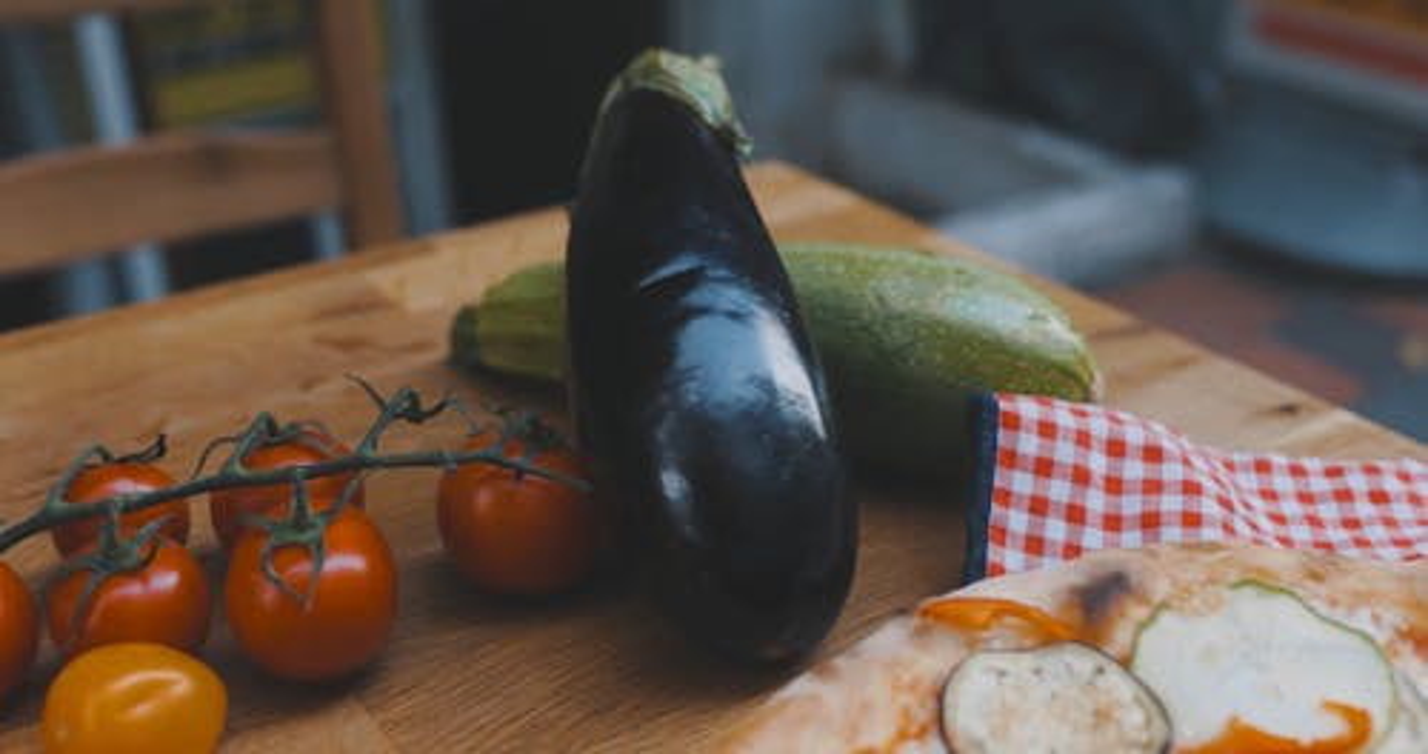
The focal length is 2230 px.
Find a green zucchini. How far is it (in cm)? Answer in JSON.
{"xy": [858, 341], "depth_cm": 63.5}
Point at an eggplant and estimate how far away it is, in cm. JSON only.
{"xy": [704, 372], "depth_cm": 55.2}
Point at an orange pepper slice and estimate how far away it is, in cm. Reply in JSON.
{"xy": [995, 615], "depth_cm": 53.6}
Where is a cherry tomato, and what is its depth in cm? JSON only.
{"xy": [329, 606], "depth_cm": 53.9}
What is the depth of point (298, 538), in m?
0.541
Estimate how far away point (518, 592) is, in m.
0.592
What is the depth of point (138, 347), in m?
0.731
